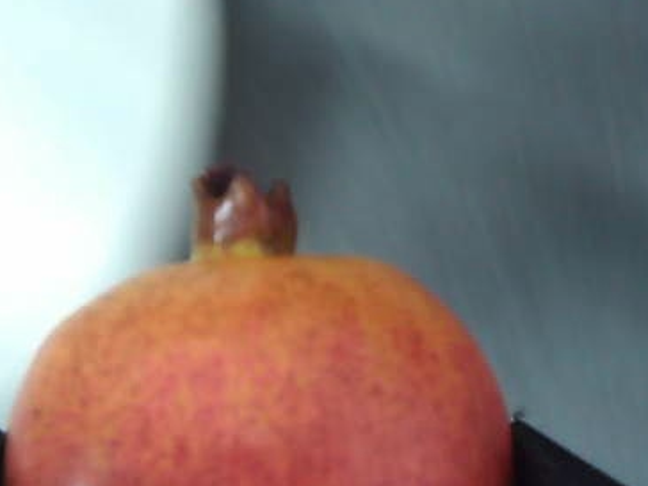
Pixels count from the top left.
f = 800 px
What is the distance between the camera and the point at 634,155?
Roughly 18.9 cm

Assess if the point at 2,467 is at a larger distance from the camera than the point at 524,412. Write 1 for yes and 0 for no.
0

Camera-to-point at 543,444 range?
Roughly 12.0 cm

